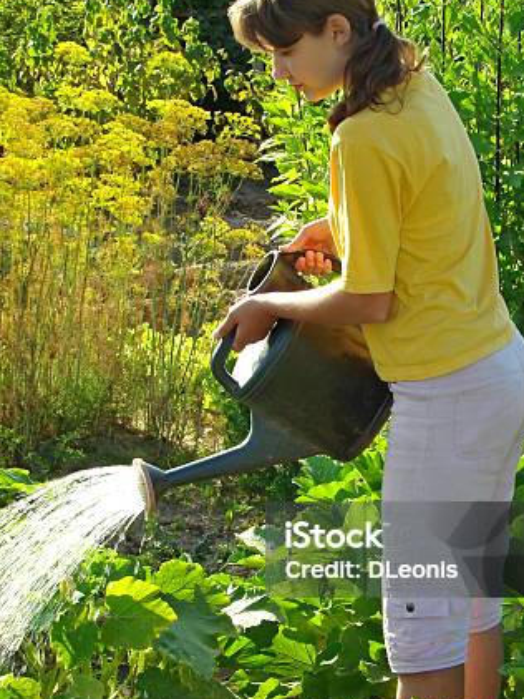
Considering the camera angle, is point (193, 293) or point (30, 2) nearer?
point (193, 293)

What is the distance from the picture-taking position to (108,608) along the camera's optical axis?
107 inches

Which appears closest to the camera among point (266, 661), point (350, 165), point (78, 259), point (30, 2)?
point (350, 165)

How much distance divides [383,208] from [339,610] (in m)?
1.05

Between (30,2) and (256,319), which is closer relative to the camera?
(256,319)

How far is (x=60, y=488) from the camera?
123 inches

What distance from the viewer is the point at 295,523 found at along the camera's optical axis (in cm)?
331

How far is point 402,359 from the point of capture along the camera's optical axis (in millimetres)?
2556

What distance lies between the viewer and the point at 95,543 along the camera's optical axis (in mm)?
2897

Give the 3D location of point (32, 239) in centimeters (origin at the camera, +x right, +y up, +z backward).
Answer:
(-70, 33, -490)

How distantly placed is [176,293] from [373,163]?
3.45m

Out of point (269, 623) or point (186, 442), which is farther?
point (186, 442)

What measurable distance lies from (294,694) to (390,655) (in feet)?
2.06

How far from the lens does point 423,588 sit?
2579 millimetres

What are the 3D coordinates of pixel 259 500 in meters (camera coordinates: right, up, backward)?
(-0.01, -0.44, -4.65)

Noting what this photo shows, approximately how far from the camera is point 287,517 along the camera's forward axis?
4.13 m

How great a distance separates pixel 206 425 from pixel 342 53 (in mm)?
2857

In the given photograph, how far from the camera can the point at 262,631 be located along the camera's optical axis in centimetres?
325

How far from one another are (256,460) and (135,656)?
48 centimetres

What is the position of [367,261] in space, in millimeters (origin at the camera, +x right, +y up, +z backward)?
(162, 135, -2449)

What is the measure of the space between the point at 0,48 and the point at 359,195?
4663mm

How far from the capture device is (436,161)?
246cm

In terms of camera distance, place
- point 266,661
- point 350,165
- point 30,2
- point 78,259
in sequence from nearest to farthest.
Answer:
point 350,165 < point 266,661 < point 78,259 < point 30,2
